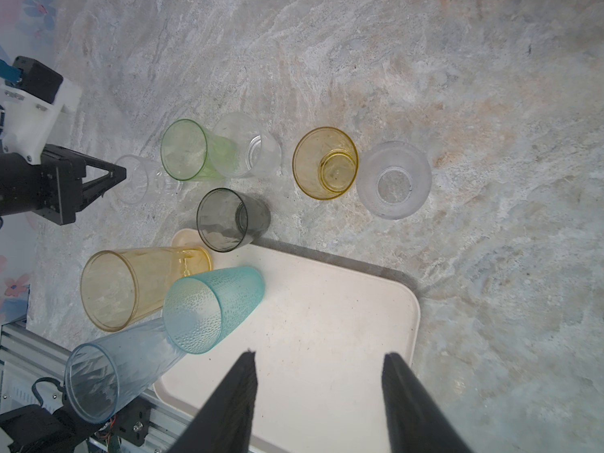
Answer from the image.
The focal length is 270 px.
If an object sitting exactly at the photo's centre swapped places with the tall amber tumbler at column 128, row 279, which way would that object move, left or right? Left
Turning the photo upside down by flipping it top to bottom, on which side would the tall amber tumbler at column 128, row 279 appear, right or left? Left
